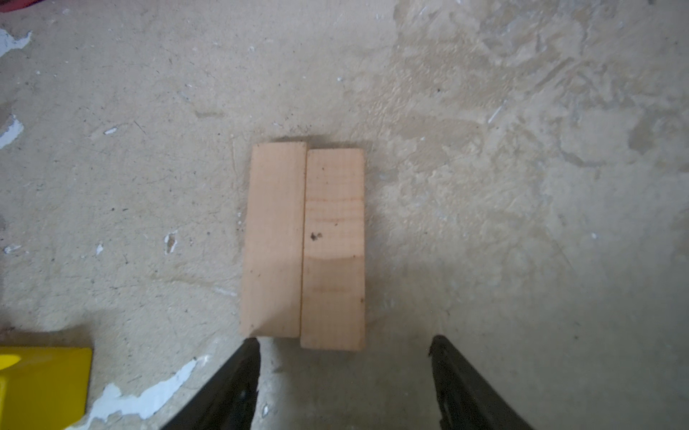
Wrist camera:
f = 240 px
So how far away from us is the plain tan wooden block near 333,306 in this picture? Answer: It's roughly 0.094 m from the lens.
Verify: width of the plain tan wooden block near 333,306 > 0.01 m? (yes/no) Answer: Yes.
